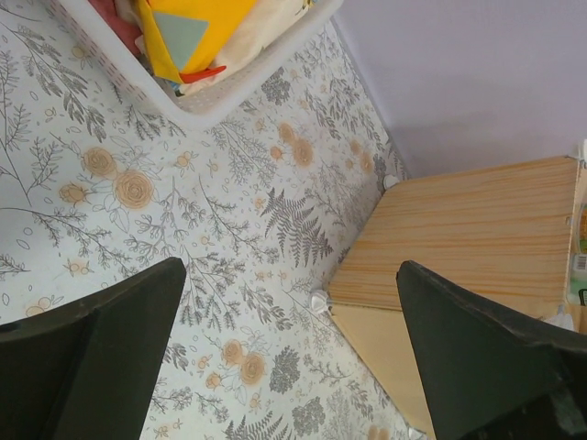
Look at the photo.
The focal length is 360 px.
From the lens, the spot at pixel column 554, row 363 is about 2 inches away.
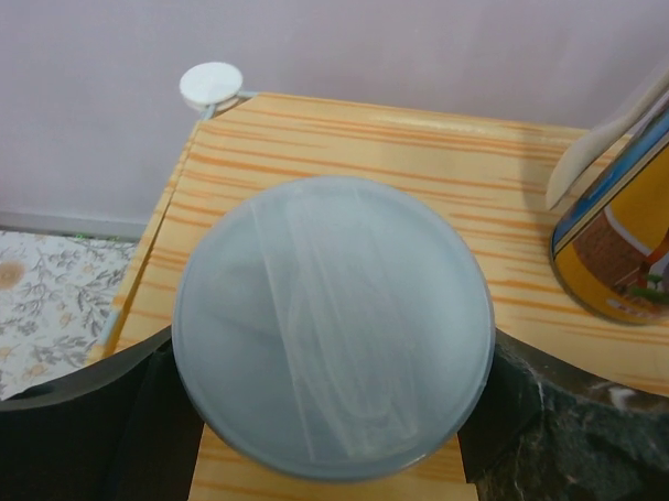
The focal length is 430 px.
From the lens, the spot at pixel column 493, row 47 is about 14 inches away.
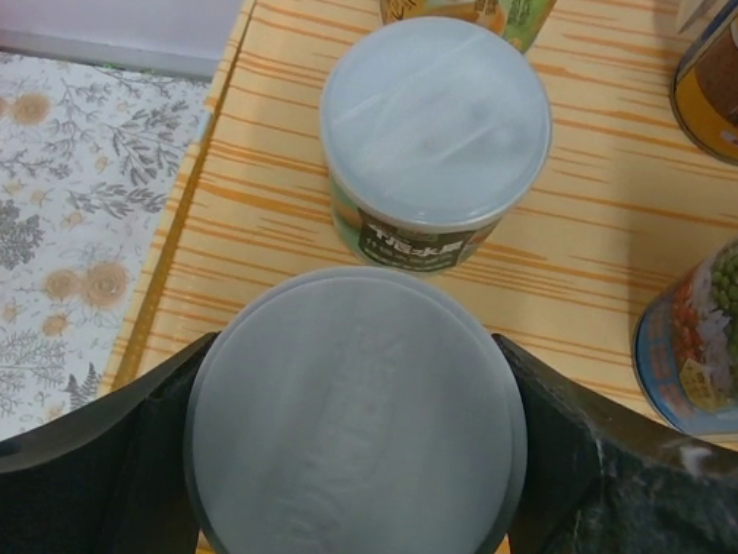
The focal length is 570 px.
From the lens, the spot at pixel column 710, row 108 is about 9 inches away.
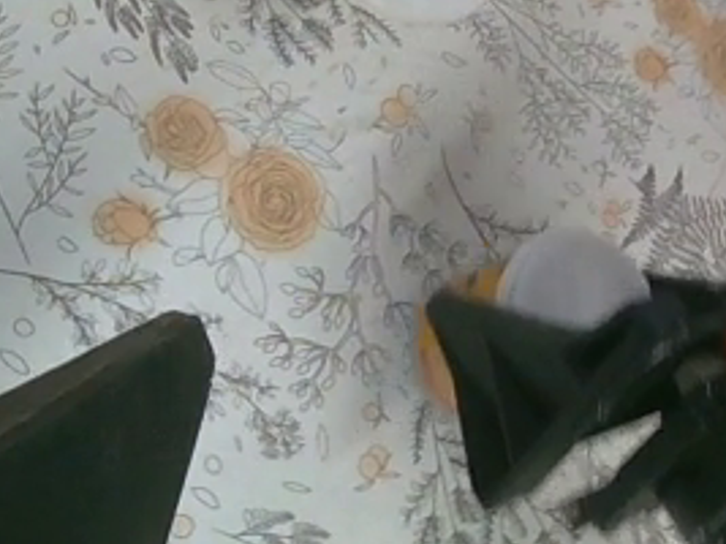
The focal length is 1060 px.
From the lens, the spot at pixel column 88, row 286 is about 15 inches away.
